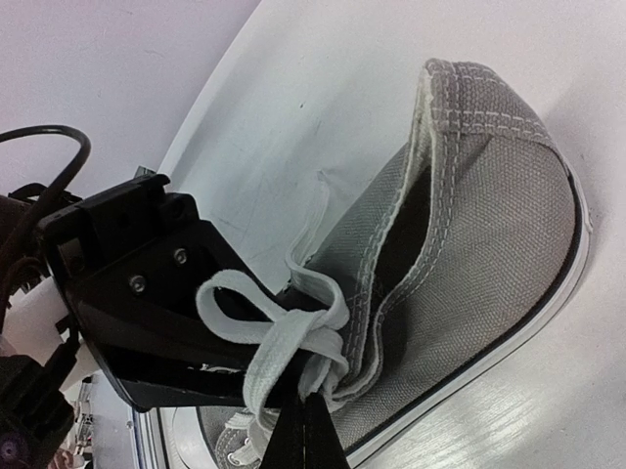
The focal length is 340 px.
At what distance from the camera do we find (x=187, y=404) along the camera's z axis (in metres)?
0.107

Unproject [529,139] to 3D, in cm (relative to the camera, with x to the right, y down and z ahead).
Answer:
(5.2, -2.2, 6.4)

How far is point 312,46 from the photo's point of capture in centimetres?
26.8

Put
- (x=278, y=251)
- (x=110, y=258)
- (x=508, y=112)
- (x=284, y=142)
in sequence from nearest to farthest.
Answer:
(x=508, y=112), (x=110, y=258), (x=278, y=251), (x=284, y=142)

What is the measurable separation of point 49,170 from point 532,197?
0.740 meters

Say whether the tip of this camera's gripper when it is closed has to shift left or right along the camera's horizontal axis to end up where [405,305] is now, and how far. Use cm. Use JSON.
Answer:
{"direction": "right", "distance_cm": 2.8}

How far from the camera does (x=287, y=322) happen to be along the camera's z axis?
97 mm

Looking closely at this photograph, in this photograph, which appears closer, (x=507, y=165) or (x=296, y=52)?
(x=507, y=165)

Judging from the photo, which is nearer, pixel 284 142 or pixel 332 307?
pixel 332 307

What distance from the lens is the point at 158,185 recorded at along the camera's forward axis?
0.134m

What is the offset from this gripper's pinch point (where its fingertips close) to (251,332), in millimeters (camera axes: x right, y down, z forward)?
(-18, -22, 3)

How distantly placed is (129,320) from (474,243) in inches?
4.02

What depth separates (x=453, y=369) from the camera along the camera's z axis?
0.091 metres

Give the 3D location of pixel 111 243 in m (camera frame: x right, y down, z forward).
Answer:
(-0.072, 0.003, 0.111)

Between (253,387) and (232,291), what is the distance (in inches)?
1.40

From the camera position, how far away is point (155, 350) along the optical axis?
95 mm

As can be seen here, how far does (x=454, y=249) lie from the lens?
0.276 feet

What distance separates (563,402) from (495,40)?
16.1cm

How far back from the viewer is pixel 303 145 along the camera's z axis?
23.4 centimetres

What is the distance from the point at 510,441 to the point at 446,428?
0.027m

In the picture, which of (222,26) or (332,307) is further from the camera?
(222,26)

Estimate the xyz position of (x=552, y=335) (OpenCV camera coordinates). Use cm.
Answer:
(8.4, 3.4, 9.0)

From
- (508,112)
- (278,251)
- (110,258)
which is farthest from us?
(278,251)

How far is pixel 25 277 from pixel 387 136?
210 millimetres

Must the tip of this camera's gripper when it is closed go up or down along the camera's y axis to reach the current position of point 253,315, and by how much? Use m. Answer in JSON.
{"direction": "up", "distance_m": 0.024}

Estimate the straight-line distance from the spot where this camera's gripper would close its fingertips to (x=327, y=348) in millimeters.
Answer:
18

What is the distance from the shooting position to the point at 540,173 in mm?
66
